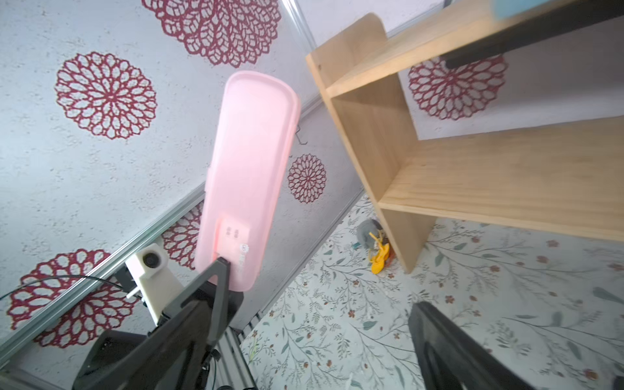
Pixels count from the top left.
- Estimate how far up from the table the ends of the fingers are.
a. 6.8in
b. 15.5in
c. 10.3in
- b
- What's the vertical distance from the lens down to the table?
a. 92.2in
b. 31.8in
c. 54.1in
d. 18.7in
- d
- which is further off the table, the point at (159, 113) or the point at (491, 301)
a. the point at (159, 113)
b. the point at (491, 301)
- a
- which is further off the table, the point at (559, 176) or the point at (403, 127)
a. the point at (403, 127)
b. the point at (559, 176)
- a
